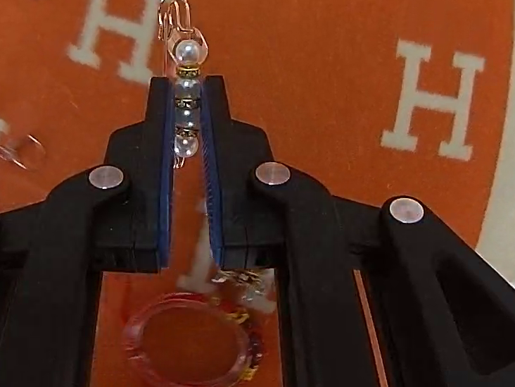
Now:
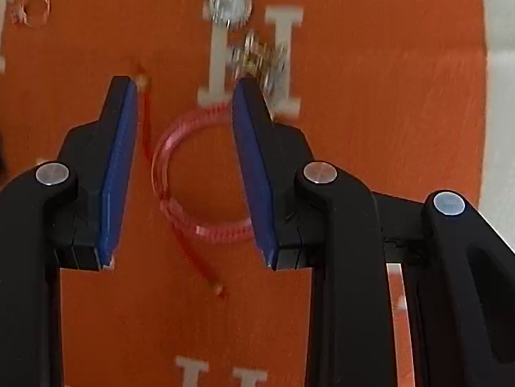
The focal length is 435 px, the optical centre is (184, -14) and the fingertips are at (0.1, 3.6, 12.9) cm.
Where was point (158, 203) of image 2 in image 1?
[129, 355]
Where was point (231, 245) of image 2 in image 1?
out of view
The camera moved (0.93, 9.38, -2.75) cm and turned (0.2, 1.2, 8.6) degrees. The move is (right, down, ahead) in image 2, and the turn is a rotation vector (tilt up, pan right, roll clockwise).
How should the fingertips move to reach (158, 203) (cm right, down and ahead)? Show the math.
Same point in image 1: (129, 355)
Lens distortion: too large to triangulate
Estimated depth ≈ 20.0 cm
Right of the camera ≈ -1.3 cm
Down from the camera ≈ 10.9 cm
Offset = (right, down, depth) - fingertips = (-1.3, 10.9, 20.0) - (0.1, 3.6, 12.9) = (-1.4, 7.3, 7.1) cm
Would the fingertips close on that exact spot? no
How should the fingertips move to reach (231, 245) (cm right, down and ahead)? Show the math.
Same point in image 1: out of view, so can't triangulate
Estimated depth ≈ 18.5 cm
Right of the camera ≈ 2.3 cm
Down from the camera ≈ 12.7 cm
Offset = (right, down, depth) - fingertips = (2.3, 12.7, 18.5) - (0.1, 3.6, 12.9) = (2.2, 9.1, 5.6) cm
Would the fingertips close on that exact spot? no
